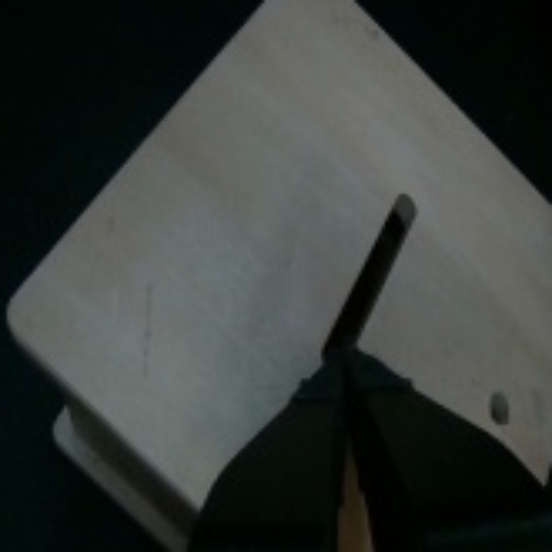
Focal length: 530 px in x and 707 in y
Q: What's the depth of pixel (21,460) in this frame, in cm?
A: 23 cm, roughly.
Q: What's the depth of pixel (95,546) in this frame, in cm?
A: 22 cm, roughly.
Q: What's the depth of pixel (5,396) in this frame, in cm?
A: 23 cm, roughly.
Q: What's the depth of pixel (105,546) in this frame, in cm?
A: 22 cm, roughly.
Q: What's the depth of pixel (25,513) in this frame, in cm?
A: 22 cm, roughly.
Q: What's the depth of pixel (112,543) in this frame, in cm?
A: 22 cm, roughly.
